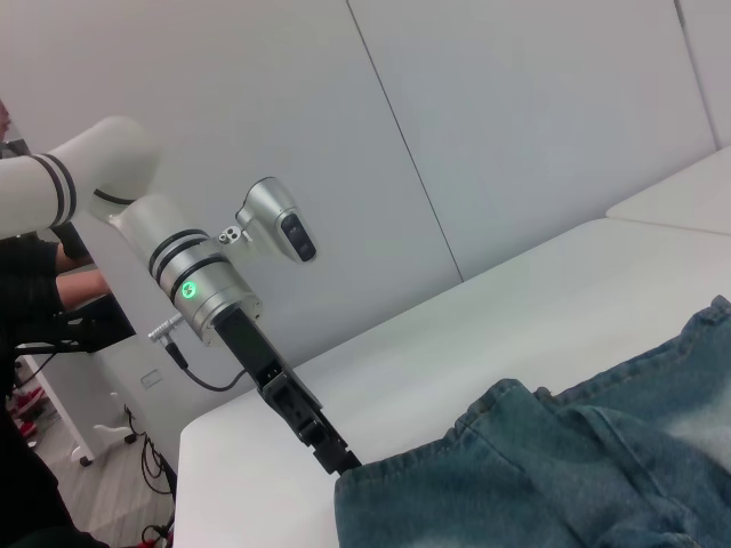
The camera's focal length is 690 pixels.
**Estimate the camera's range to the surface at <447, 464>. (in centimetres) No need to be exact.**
Roughly 50 cm

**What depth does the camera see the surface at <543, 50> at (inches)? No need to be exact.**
Roughly 33 in

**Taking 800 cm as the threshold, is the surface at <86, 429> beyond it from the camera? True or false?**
False

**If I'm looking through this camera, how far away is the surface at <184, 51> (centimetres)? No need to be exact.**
Roughly 76 cm

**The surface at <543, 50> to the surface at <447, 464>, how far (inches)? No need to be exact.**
Roughly 22 in

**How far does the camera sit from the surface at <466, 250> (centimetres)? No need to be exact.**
Roughly 89 cm

